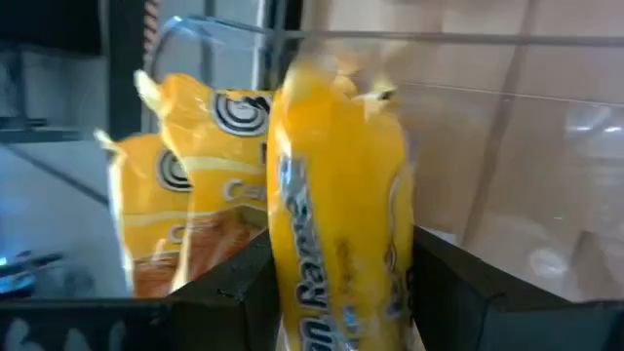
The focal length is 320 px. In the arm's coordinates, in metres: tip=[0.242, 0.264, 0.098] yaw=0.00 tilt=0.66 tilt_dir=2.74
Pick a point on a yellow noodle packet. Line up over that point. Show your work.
Yellow noodle packet: pixel (341, 224)
Going straight down, the gripper lands at: (428, 195)
Error right in the image ≈ 0.017 m, after correcting for the viewing angle (in raw pixels, the point is left of the landing spot)
Error up in the image ≈ 0.011 m, after correcting for the viewing angle (in raw pixels, the point is below the landing spot)
Image right, in the arm's axes = (cos(yaw), sin(yaw)) = (cos(0.00), sin(0.00)) = (1.000, 0.000)
Image up, in the arm's axes = (-sin(yaw), cos(yaw)) = (0.000, 1.000)
Move = error right × image right + error up × image up = 0.017 × (1.000, 0.000) + 0.011 × (0.000, 1.000) = (0.017, 0.011) m
New position = tip + move = (0.242, 0.264) + (0.017, 0.011) = (0.259, 0.275) m
Distance to move = √(0.017² + 0.011²) = 0.02025 m
Lined up before moving (within 0.02 m)? 0.02025 ≥ 0.02, so no
